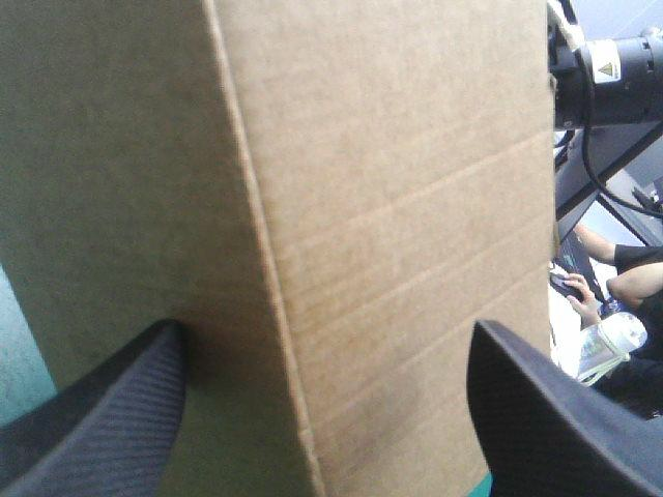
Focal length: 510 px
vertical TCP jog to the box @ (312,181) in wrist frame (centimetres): up 4
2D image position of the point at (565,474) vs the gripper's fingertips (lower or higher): lower
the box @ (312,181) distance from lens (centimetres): 11
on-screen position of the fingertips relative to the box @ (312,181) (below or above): below
